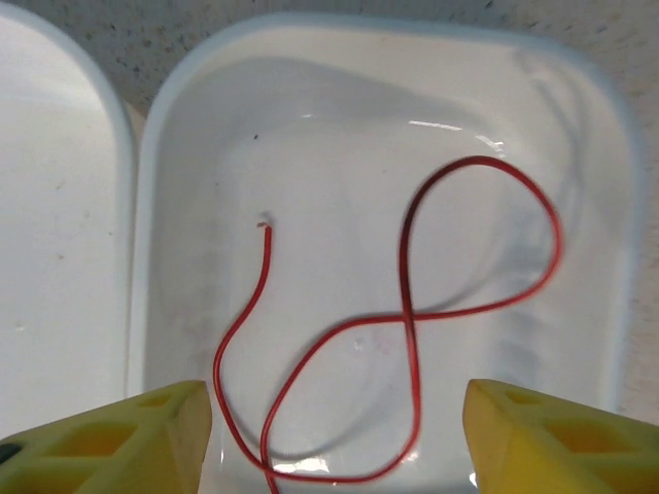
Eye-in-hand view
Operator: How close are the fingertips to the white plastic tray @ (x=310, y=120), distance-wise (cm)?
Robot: 13.1
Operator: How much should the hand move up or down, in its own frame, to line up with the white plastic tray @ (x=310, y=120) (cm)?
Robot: 4.4 up
